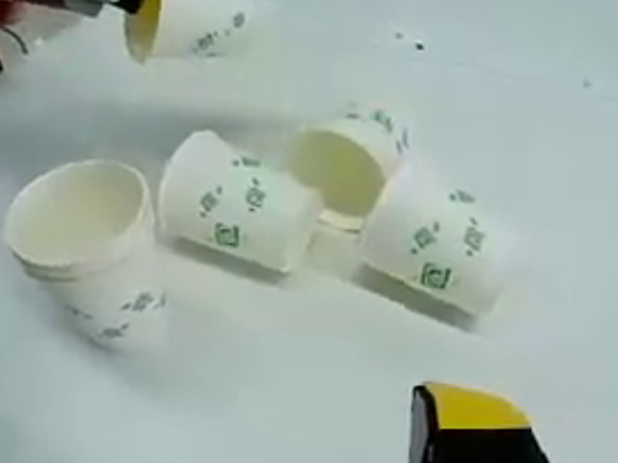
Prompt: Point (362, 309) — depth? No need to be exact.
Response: 28 centimetres, roughly.

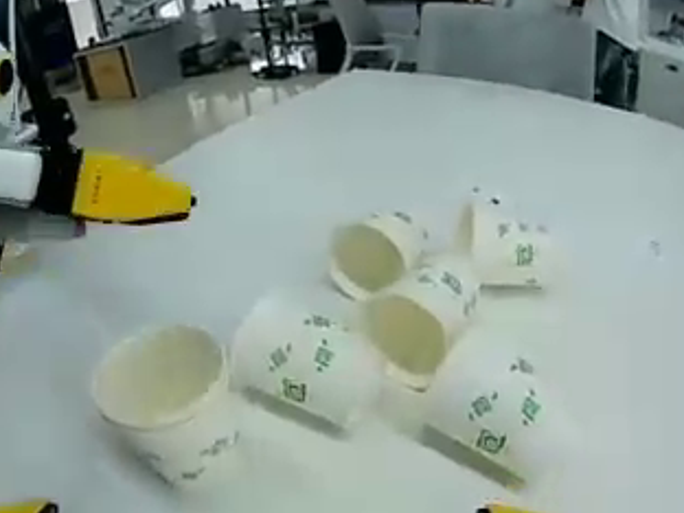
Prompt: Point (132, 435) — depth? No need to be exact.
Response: 20 centimetres, roughly.

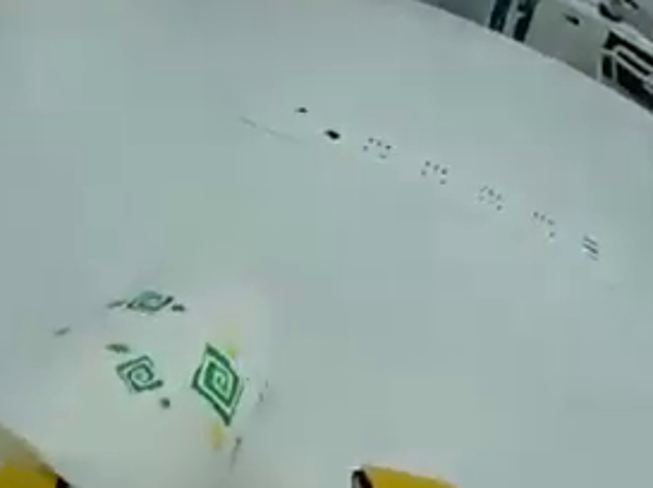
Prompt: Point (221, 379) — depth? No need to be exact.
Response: 12 centimetres, roughly.

